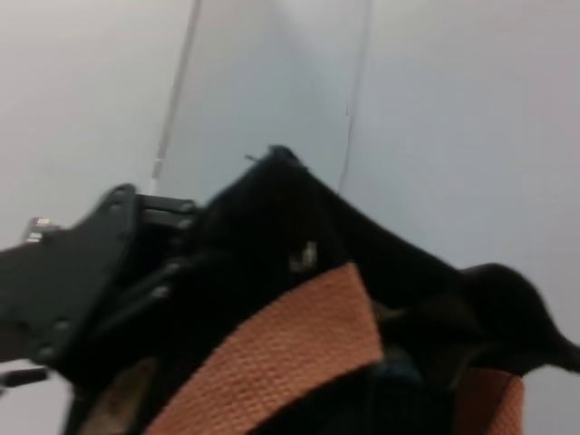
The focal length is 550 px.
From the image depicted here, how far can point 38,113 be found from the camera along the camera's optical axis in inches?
31.95

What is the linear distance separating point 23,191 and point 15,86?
5.89 inches

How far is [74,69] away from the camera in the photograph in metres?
0.855

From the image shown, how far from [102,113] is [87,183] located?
0.382 ft

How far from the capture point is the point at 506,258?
588mm

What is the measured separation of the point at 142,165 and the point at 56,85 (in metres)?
0.178

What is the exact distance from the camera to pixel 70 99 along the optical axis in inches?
33.36

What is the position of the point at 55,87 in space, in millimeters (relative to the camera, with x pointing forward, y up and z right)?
(832, 197, -361)

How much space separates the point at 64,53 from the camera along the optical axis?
0.845 metres

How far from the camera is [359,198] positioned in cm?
71.8

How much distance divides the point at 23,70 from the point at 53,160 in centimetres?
13.4

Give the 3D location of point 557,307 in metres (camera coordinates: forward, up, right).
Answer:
(0.542, -0.087, 0.256)

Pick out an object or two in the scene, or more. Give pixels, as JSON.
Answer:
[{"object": "small metallic glint", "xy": [308, 256]}, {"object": "strap", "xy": [290, 343]}]

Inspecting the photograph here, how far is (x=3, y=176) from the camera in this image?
2.532ft

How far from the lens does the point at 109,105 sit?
0.893 metres
